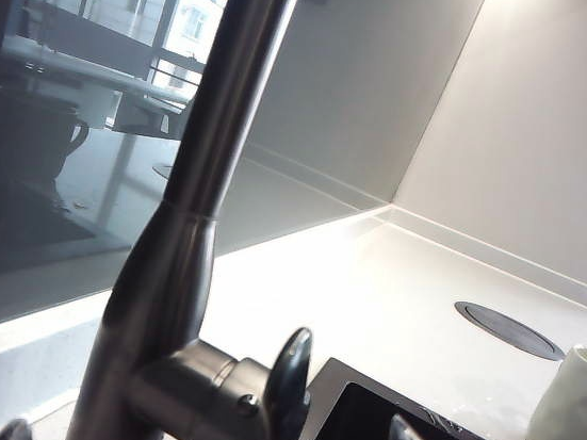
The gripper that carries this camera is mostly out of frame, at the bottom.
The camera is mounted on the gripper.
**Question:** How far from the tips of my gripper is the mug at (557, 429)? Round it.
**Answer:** The separation between the fingertips and the mug at (557, 429) measures 42 centimeters.

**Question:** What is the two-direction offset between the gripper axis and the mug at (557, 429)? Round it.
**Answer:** In the end effector's frame, pointing the fingers straight at the mug at (557, 429) calls for a shift of 26 centimeters right and 25 centimeters down.

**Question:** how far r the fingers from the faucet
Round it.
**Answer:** From the end effector fingertips to the faucet it is 10 centimeters.

